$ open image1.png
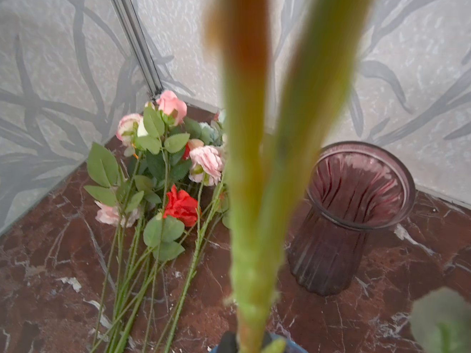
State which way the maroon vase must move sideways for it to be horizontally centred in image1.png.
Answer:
Left
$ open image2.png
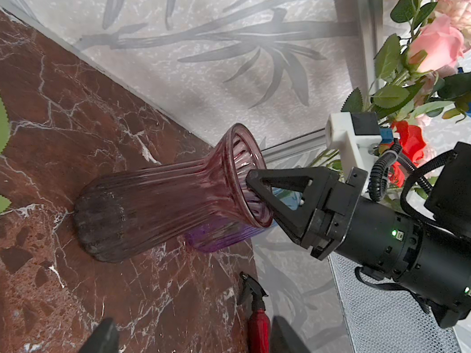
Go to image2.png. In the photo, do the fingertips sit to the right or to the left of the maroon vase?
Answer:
Right
